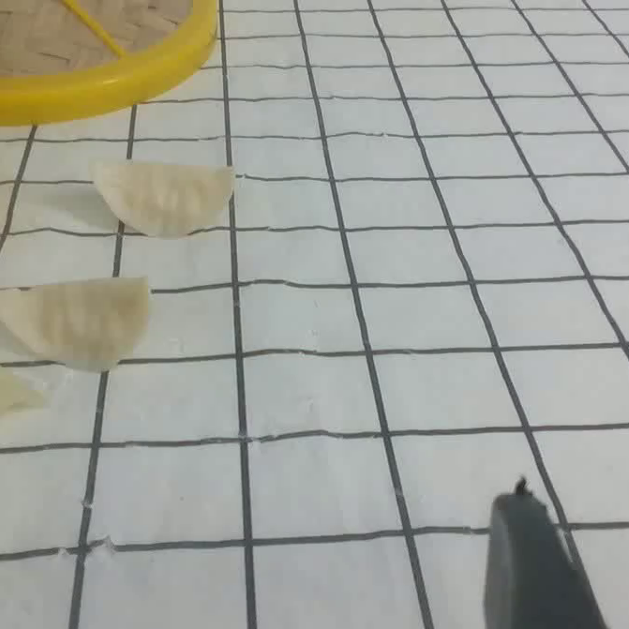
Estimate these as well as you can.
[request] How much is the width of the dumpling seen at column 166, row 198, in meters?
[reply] Edge to edge, the dumpling seen at column 166, row 198 spans 0.031 meters.
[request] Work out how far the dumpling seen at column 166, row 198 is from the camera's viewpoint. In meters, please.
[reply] The dumpling seen at column 166, row 198 has a depth from the camera of 0.363 meters.
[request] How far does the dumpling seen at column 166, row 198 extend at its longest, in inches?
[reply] The longest side of the dumpling seen at column 166, row 198 is approximately 2.1 inches.
